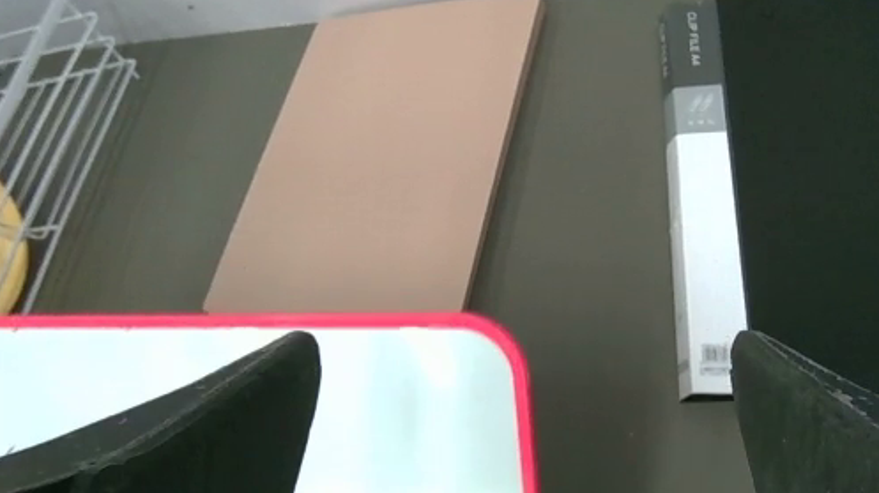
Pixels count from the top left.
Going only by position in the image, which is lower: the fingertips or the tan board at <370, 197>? the fingertips
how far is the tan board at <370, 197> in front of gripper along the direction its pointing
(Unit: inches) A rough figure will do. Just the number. 12
